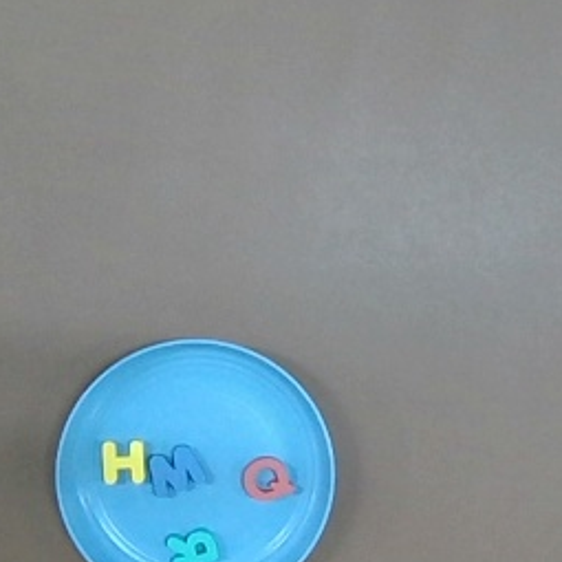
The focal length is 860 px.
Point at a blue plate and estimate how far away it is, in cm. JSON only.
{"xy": [197, 463], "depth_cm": 62.2}
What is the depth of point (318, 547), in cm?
64.1
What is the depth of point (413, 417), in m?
0.64
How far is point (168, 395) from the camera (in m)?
0.62
